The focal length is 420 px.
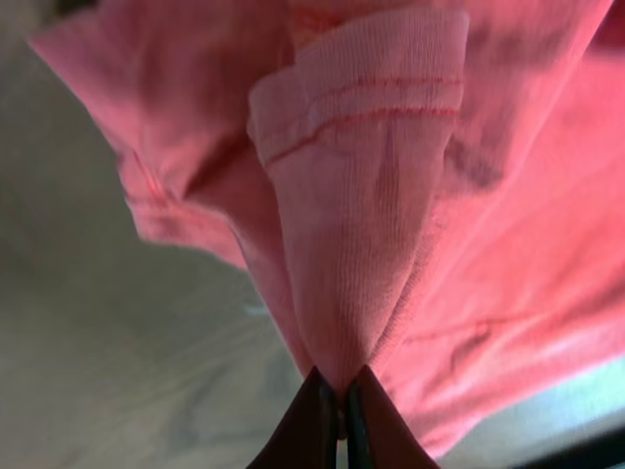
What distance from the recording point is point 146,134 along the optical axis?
18.0cm

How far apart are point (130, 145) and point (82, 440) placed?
24.1 centimetres

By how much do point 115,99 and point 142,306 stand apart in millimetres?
120

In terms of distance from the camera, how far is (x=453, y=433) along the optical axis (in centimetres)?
27.5

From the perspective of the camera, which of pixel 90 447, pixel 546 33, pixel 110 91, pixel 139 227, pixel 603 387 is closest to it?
pixel 546 33

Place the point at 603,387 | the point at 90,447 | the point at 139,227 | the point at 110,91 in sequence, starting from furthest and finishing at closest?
the point at 90,447 → the point at 603,387 → the point at 139,227 → the point at 110,91

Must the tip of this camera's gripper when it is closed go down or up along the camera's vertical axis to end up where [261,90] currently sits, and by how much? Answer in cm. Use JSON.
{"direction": "up", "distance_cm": 8.8}

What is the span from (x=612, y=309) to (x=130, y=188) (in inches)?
9.80

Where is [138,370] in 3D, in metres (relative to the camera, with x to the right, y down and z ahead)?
(-0.108, 0.085, 0.272)

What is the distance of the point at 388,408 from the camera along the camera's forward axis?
70mm

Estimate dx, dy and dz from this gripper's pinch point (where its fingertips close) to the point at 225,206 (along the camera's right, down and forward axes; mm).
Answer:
(-42, -46, 86)

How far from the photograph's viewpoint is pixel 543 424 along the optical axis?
27.1 cm

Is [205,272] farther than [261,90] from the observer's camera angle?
Yes

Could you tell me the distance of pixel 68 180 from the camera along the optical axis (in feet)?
0.686

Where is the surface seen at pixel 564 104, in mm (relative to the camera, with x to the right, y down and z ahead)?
(105, -54, 169)

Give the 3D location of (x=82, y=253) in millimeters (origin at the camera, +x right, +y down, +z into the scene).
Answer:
(-120, 10, 230)

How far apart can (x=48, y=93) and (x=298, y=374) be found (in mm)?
196

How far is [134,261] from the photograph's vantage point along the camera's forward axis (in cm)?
23.0

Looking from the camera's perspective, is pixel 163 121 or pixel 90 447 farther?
pixel 90 447

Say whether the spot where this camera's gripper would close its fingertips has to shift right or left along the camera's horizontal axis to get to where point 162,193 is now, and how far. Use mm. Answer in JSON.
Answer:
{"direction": "left", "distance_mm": 74}

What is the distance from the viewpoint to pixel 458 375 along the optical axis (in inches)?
9.69

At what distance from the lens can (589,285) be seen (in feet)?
0.679

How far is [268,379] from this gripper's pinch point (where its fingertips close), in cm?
18.5

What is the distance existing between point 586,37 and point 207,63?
144 mm

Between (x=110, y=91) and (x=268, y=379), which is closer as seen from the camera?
(x=110, y=91)

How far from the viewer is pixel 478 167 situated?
0.575 feet
